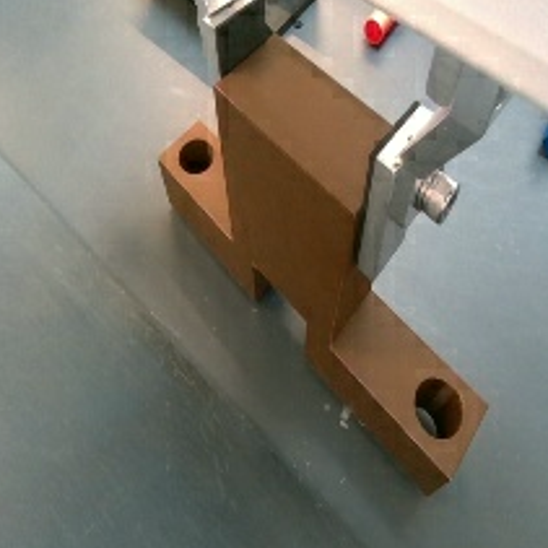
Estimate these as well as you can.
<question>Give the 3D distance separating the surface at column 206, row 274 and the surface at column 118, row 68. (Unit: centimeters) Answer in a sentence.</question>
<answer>The segment joining the surface at column 206, row 274 and the surface at column 118, row 68 has a length of 14.6cm.</answer>
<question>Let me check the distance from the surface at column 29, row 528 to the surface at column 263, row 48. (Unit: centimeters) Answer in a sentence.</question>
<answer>The surface at column 29, row 528 and the surface at column 263, row 48 are 13.6cm apart.</answer>
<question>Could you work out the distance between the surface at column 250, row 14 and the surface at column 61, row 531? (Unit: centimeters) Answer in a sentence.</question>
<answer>The Euclidean distance from the surface at column 250, row 14 to the surface at column 61, row 531 measures 13.6cm.</answer>
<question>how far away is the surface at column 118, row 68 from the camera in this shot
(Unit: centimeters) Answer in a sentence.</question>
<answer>The range from the camera to the surface at column 118, row 68 is 28.9cm.</answer>
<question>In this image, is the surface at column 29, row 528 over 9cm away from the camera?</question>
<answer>Yes.</answer>
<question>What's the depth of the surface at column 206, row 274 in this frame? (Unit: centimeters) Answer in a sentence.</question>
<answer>The z-distance from the camera to the surface at column 206, row 274 is 22.8cm.</answer>
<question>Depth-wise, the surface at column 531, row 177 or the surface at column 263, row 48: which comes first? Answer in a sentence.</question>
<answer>Of the surface at column 531, row 177 and the surface at column 263, row 48, the camera is closer to the surface at column 263, row 48.</answer>
